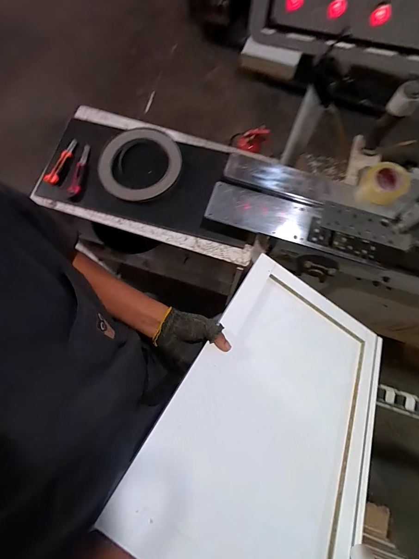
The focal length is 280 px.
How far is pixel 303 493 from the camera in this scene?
45.1 centimetres

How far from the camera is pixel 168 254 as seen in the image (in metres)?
1.106

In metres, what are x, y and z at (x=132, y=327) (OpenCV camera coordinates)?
(-0.144, 0.091, 0.530)

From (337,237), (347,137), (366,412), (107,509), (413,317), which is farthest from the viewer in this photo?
(347,137)

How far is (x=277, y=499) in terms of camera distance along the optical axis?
17.13 inches

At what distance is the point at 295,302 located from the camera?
66.7 cm

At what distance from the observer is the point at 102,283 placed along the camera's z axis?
534 millimetres

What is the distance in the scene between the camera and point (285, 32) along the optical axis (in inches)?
23.13

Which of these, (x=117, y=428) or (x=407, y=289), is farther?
(x=407, y=289)

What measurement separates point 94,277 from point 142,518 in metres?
0.376

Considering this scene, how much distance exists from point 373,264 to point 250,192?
408mm

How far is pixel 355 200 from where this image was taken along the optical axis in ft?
2.782

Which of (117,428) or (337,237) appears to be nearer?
(117,428)

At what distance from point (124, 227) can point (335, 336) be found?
69.4 cm

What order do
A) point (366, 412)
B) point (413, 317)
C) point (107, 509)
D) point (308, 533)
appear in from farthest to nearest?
1. point (413, 317)
2. point (366, 412)
3. point (308, 533)
4. point (107, 509)

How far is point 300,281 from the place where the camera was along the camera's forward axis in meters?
0.702

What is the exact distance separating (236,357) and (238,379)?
0.134 feet

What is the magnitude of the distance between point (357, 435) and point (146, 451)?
40.1 centimetres

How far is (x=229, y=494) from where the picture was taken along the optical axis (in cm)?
41.8

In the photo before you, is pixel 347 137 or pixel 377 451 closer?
pixel 377 451

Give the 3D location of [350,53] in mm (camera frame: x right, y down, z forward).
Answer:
(297, -475, 591)

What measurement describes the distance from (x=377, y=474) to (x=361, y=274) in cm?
108.4

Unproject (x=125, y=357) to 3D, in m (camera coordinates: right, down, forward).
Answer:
(-0.135, 0.126, 0.451)
